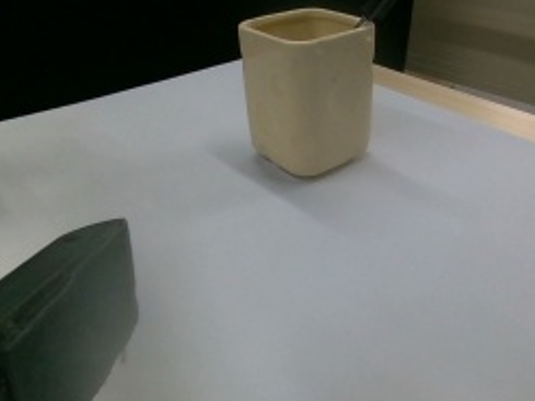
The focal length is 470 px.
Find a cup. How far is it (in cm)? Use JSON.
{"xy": [310, 89], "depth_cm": 32.6}
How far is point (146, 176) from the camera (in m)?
0.38
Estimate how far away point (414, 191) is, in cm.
35.3
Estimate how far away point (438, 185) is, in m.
0.36
